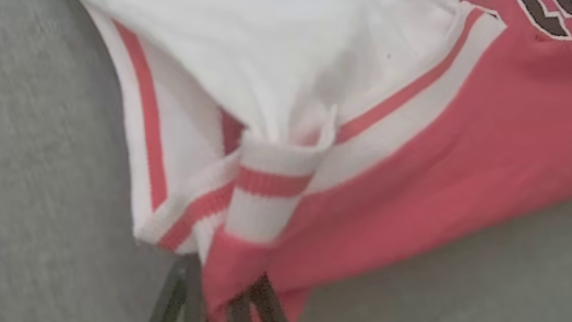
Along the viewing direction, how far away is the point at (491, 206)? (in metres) 0.176m
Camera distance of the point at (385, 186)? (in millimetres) 148mm
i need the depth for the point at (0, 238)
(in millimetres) 118mm
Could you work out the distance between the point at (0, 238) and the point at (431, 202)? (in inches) 4.7in
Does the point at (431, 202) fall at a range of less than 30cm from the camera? Yes
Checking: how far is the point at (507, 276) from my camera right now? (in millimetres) 195mm
